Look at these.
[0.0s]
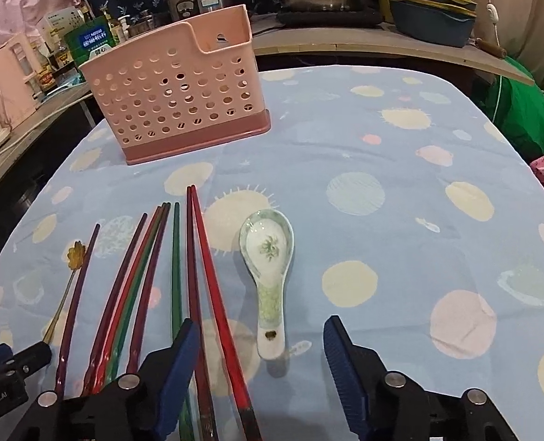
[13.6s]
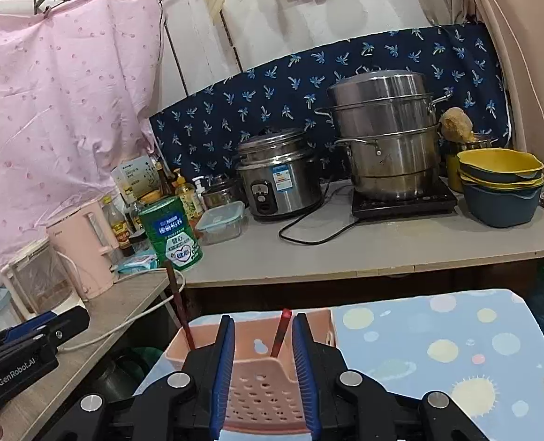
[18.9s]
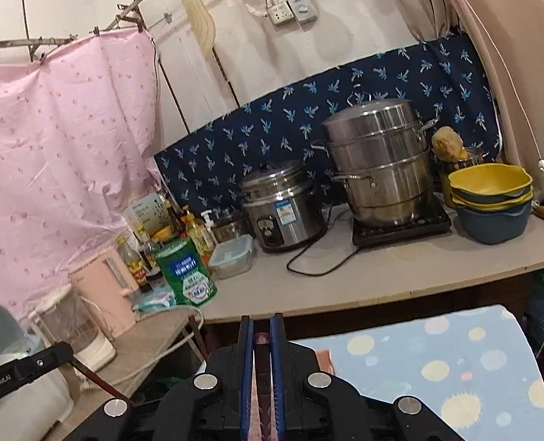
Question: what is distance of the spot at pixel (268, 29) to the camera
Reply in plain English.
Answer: About 104.2 cm from the camera.

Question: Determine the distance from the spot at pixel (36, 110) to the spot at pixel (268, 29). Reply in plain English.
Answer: About 97.7 cm apart.

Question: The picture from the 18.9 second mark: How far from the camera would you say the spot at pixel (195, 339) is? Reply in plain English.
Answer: Its depth is about 81.9 cm.

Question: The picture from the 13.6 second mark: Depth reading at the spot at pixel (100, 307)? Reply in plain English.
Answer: Estimated at 61.6 cm.

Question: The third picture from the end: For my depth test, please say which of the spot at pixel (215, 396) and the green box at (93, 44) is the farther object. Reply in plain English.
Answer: Farther: the green box at (93, 44)

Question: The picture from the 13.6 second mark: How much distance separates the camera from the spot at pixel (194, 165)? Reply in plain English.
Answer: I'd estimate 127.5 cm.

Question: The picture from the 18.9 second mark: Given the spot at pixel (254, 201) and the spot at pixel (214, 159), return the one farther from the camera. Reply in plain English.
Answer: The spot at pixel (214, 159) lies farther out.

